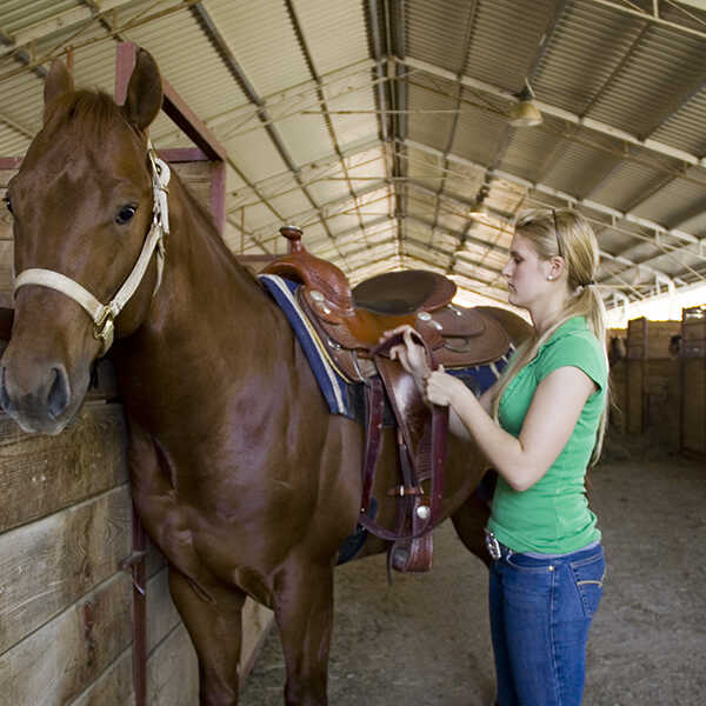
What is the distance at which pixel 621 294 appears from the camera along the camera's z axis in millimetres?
18766

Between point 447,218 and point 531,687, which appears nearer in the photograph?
point 531,687

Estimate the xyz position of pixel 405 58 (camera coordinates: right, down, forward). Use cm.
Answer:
(79, -445, 938)

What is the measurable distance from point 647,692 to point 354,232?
18252mm

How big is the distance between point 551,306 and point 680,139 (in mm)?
8657

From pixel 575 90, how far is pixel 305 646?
855 centimetres

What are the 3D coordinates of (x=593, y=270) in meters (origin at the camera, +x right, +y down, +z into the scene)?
(0.54, -0.19, 1.40)

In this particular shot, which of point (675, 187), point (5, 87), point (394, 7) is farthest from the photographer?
point (675, 187)

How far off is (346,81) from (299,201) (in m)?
4.82

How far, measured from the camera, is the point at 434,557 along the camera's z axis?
13.7ft

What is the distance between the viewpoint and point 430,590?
3.54 metres

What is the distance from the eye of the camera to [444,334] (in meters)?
2.16

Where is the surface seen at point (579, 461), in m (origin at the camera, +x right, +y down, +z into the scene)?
(0.50, 0.24, 1.36)

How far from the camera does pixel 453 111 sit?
10297mm

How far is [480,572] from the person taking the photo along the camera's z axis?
383 centimetres

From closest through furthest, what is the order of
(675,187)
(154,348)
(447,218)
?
1. (154,348)
2. (675,187)
3. (447,218)

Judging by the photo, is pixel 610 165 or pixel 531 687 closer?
pixel 531 687

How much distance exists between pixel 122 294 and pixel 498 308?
222cm

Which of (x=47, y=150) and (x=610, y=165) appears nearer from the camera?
(x=47, y=150)

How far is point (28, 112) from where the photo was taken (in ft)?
22.7

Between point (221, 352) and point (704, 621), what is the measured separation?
2893 mm

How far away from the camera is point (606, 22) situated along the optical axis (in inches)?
263

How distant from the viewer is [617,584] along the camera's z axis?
3.57m
